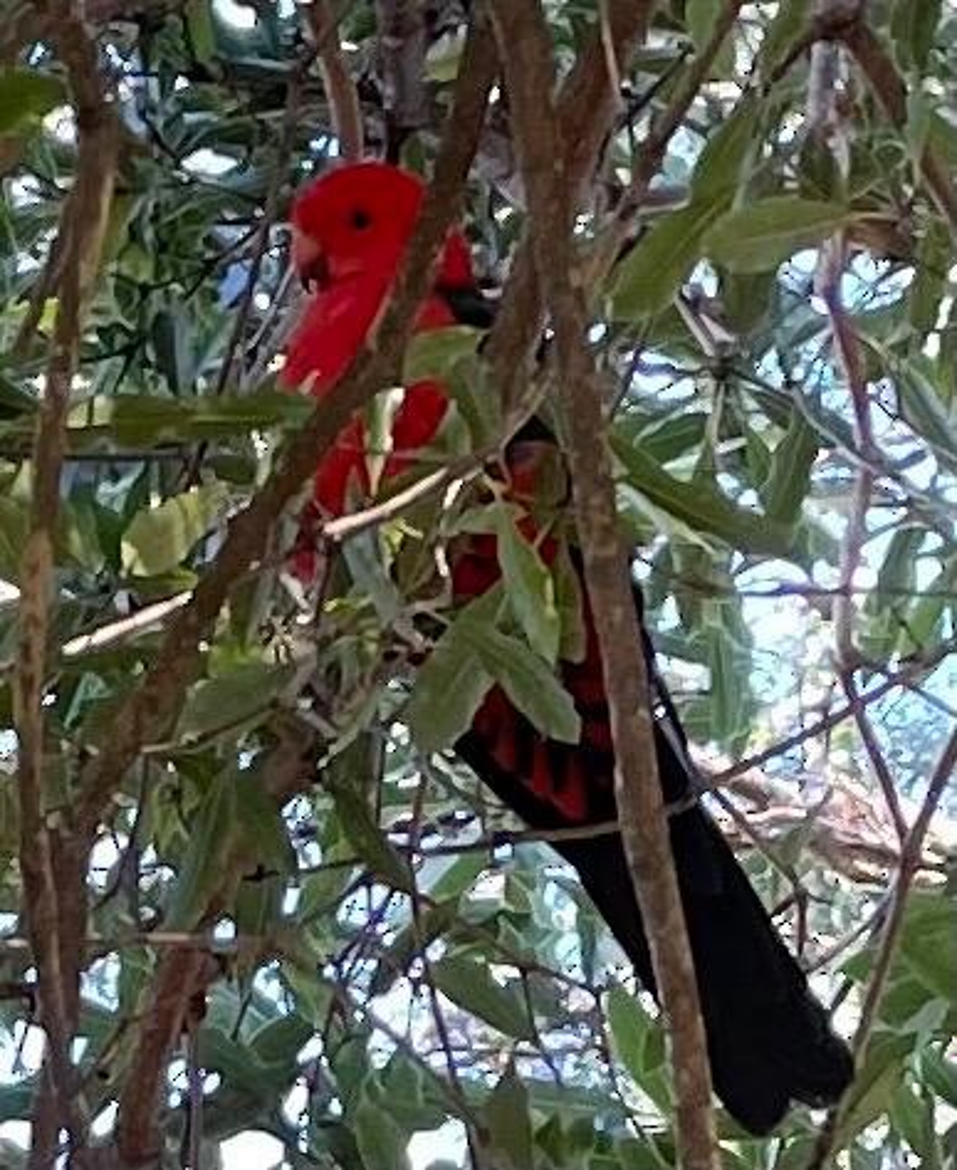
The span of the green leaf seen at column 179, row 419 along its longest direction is 8 centimetres.
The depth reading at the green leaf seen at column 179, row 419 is 125 centimetres.
